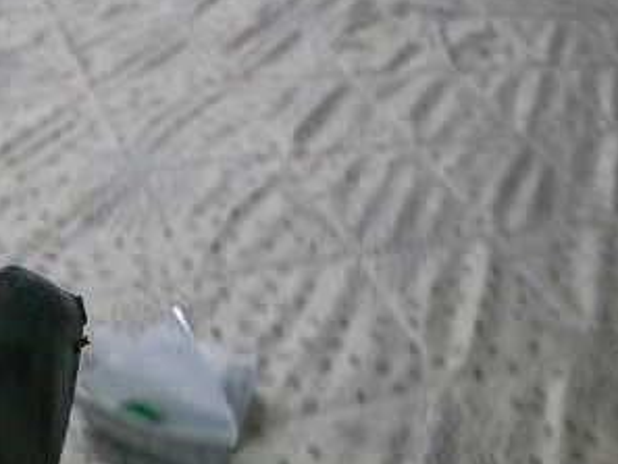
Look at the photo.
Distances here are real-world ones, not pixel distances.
If I drew a straight line from the spot at 517,217 to the spot at 23,333, how long would it be? Round it. Tell me briefly.
Answer:
Straight line: 0.48 m.
If I drew a straight line from the spot at 548,44 to the spot at 80,50, how long would it be? Round it. Tell me briefly.
Answer:
roughly 0.40 m
Give me the depth of the spot at 80,50. Round it. Tell me briefly.
Answer:
The spot at 80,50 sits about 0.60 m away.
Which has the larger distance to the camera, the spot at 211,48 or the spot at 517,217? Tell me briefly.
Answer:
My answer is the spot at 211,48.
Find the depth of the spot at 544,223. Round it. Tell me briefly.
Answer:
It's about 0.54 m away.
Which sits in front relative to the camera, the spot at 548,44 or the spot at 44,84? Tell me briefly.
Answer:
Pretty sure it's the spot at 44,84.
